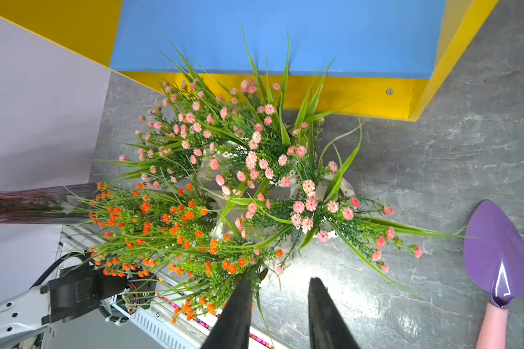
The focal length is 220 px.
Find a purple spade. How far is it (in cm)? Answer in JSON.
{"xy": [497, 267], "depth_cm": 24.9}
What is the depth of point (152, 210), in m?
0.299
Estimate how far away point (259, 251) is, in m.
0.248
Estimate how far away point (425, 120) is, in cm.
31.0
